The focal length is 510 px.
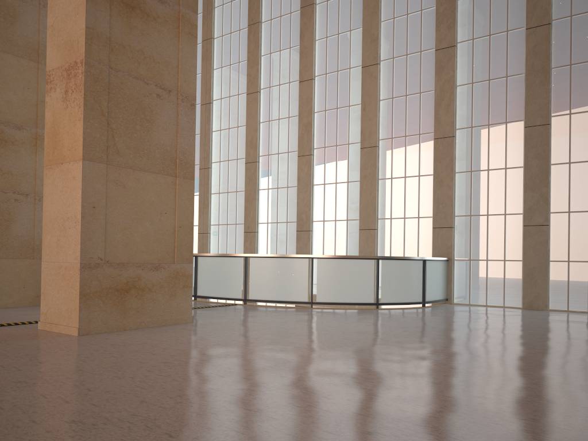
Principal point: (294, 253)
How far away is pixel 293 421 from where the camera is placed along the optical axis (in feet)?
16.4

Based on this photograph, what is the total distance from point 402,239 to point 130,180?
41.5 feet

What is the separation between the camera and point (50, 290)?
35.3 ft

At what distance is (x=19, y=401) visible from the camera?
5.54m

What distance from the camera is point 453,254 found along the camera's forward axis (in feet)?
64.1

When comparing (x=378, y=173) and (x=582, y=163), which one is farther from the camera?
(x=378, y=173)

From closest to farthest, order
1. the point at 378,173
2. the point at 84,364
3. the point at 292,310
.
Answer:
the point at 84,364 → the point at 292,310 → the point at 378,173

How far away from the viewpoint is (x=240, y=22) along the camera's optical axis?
86.3 ft

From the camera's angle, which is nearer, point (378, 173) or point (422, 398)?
point (422, 398)

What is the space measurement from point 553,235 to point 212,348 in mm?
13685

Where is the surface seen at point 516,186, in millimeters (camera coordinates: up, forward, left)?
(2410, 18302, -8015)

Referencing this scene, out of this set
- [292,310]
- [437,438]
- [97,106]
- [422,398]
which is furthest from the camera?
[292,310]

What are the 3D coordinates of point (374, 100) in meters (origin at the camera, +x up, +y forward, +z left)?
(6.49, 21.54, -3.42)

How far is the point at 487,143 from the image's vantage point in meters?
18.9

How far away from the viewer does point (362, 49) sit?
21.9 m

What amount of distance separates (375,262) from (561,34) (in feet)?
34.6

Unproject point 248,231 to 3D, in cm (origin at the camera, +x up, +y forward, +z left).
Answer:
(114, 2553, 229)

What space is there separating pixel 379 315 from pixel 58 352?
30.1 ft

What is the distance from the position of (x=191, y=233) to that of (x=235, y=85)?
636 inches

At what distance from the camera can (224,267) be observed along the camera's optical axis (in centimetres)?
1804

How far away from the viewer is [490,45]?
62.0ft

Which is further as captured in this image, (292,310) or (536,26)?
(536,26)

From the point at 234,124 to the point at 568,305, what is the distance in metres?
17.6
